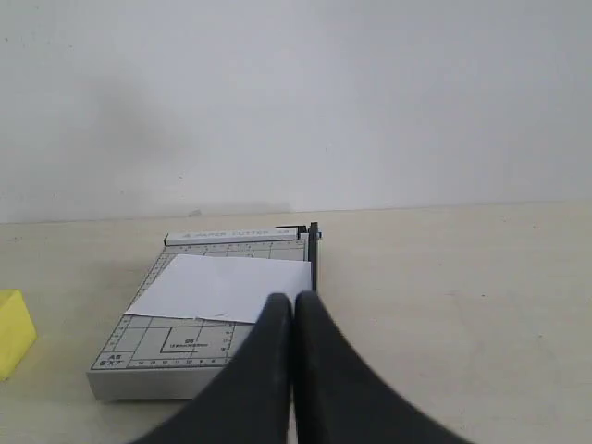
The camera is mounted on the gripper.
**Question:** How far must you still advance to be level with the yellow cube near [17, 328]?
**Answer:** Still 28.3 centimetres.

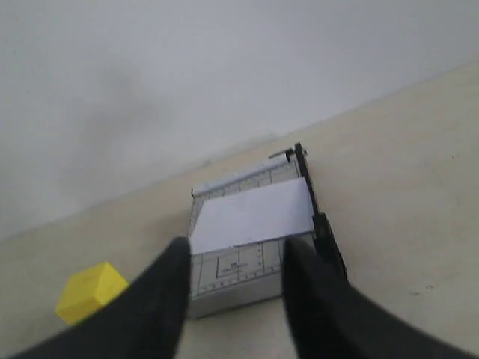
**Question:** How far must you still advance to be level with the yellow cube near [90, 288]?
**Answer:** Still 29.5 centimetres.

